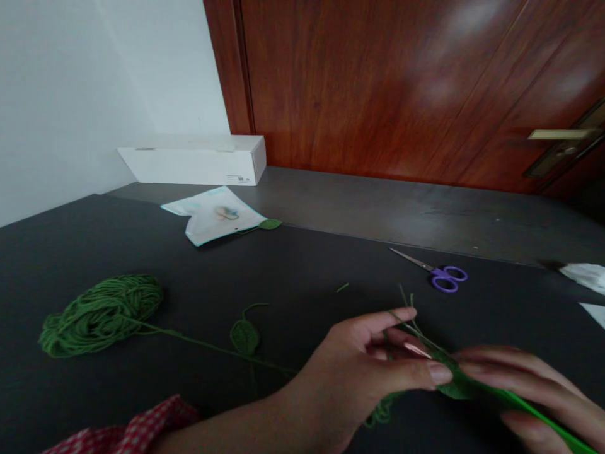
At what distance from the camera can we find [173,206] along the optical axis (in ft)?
1.279

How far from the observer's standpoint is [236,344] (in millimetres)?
222

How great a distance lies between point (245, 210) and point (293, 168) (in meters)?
0.407

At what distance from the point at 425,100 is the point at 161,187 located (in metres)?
0.770

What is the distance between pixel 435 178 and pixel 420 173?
0.055 meters

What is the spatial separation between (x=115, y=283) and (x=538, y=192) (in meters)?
1.032

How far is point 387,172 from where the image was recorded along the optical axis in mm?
676

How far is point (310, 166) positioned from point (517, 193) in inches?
26.17

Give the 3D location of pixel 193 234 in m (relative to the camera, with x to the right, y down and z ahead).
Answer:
(-0.200, 0.018, 0.361)

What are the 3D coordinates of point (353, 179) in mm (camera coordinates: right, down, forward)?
(173, -217, 684)

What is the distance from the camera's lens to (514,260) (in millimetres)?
366

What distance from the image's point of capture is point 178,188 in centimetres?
55.4

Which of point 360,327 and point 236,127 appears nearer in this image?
point 360,327

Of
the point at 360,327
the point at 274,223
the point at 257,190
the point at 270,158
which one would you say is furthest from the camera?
the point at 270,158

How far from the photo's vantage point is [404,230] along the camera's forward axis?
0.423 metres

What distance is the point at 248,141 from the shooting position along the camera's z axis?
0.581 metres

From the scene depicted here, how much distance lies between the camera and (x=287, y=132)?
654 mm

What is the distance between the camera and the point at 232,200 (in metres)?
0.459

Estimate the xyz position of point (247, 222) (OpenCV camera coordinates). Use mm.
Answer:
(-113, -12, 409)

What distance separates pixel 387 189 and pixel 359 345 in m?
0.589

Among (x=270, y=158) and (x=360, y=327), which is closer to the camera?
(x=360, y=327)

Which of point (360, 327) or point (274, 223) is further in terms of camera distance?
point (274, 223)

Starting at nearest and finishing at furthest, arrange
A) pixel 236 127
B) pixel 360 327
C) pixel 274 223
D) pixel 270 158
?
pixel 360 327, pixel 274 223, pixel 236 127, pixel 270 158
